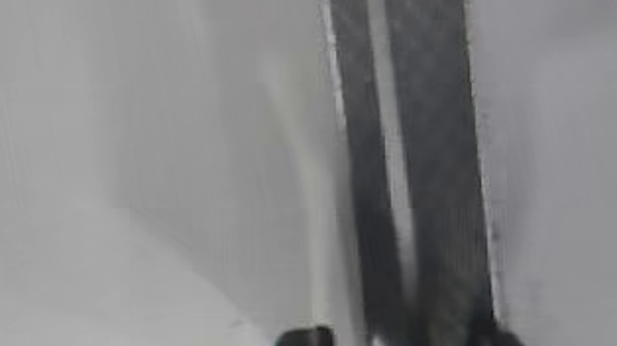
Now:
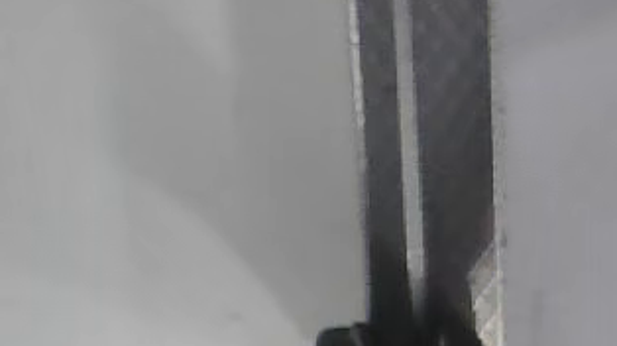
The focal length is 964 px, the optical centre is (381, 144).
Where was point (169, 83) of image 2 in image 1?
[169, 94]
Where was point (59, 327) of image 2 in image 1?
[72, 338]
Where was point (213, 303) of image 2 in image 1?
[221, 310]
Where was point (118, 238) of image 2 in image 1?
[125, 249]
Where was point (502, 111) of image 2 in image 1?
[495, 108]
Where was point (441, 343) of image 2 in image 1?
on the gripper
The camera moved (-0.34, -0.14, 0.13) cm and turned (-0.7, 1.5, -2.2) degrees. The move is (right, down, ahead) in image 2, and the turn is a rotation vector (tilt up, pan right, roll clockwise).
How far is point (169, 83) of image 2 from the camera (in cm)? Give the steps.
Same point in image 1: (169, 94)
Lens distortion: small
Without the rotation = (169, 94) rotated by (0.7, -1.5, 2.2) degrees = (145, 73)
Disparity in x = 145 - 169 = -24 px
Pixels from centre = 145 - 381 = -236 px
Depth = (focal length * move right - pixels from centre * move ahead) / disparity = (964 * (-0.34) - (-236) * 0.13) / (-24) = (-327.76 - (-30.68)) / (-24) = -297.08 / (-24) = 12.4 cm
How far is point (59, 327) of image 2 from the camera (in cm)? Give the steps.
Same point in image 1: (72, 338)
Lens distortion: small
Without the rotation = (72, 338) rotated by (0.7, -1.5, 2.2) degrees = (38, 315)
Disparity in x = 38 - 59 = -21 px
Pixels from centre = 38 - 381 = -343 px
Depth = (focal length * move right - pixels from centre * move ahead) / disparity = (964 * (-0.34) - (-343) * 0.13) / (-21) = (-327.76 - (-44.59)) / (-21) = -283.17 / (-21) = 13.5 cm
